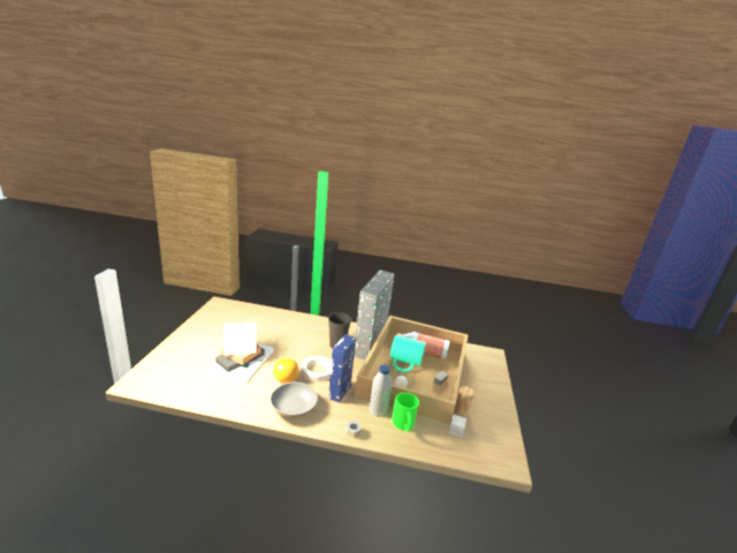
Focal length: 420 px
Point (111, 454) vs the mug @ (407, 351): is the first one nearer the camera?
no
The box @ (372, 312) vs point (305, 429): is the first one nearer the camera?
no
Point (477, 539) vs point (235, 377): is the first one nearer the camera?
no
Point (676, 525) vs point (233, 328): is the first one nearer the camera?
no
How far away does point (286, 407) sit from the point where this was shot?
Approximately 1.23 metres.
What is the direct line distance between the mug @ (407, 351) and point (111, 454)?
Close to 1.42 metres.
